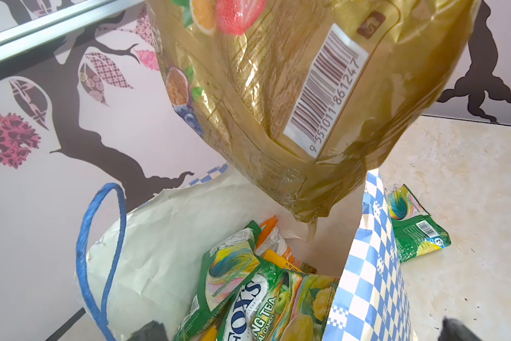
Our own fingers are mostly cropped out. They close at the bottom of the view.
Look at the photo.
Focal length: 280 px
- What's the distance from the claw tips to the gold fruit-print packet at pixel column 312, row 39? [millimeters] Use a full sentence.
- From the fingertips, the distance to the gold fruit-print packet at pixel column 312, row 39 comes to 124 mm.
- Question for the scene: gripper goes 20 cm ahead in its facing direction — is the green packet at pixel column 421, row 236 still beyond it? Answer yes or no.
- yes
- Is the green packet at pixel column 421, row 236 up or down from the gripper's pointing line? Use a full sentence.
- In the gripper's own frame, pointing straight at the green packet at pixel column 421, row 236 requires the gripper to move down.
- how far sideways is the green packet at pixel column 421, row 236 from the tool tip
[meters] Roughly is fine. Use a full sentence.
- The horizontal offset in the image from the tool tip to the green packet at pixel column 421, row 236 is 0.20 m to the right.
